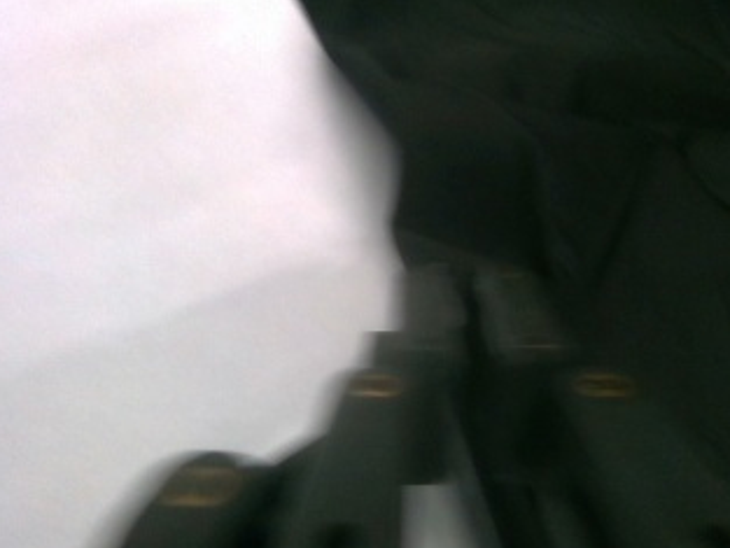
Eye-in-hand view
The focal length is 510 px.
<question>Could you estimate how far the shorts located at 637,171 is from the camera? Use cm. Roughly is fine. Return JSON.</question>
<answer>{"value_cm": 17}</answer>
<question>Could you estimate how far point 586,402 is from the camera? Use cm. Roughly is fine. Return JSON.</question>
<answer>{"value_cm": 7}</answer>
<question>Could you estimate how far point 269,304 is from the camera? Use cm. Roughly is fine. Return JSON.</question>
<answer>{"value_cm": 12}</answer>
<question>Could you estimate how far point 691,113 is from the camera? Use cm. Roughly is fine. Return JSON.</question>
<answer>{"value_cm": 18}</answer>
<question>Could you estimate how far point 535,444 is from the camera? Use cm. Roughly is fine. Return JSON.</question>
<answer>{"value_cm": 8}</answer>
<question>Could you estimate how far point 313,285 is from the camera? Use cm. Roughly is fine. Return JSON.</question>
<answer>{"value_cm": 13}</answer>
